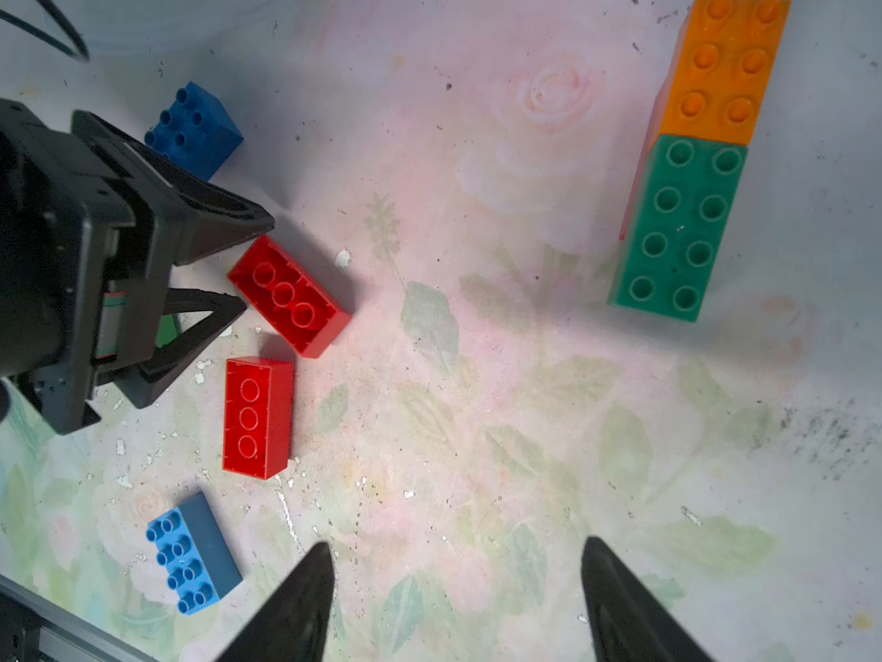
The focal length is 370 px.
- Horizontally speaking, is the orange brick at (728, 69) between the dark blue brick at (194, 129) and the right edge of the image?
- yes
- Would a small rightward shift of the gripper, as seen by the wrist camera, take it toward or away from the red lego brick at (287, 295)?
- away from
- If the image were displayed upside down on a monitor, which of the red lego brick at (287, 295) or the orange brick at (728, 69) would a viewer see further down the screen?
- the orange brick
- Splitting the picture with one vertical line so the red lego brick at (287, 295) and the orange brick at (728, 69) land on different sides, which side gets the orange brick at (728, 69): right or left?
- right
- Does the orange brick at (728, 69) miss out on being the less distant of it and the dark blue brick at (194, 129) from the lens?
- no
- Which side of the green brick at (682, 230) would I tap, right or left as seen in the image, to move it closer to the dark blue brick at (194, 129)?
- right
